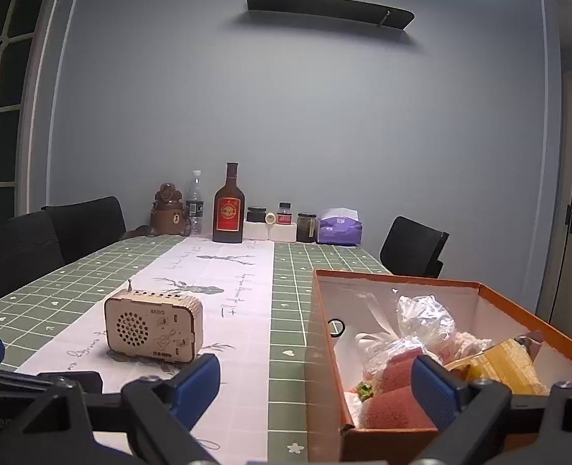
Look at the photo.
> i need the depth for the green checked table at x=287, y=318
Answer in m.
0.60 m
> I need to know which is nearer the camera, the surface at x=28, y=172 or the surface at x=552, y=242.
the surface at x=28, y=172
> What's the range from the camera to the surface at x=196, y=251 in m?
1.04 m
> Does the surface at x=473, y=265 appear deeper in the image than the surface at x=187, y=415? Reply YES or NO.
YES
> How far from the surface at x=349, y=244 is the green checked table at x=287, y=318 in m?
0.77 m
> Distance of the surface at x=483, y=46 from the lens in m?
1.31 m
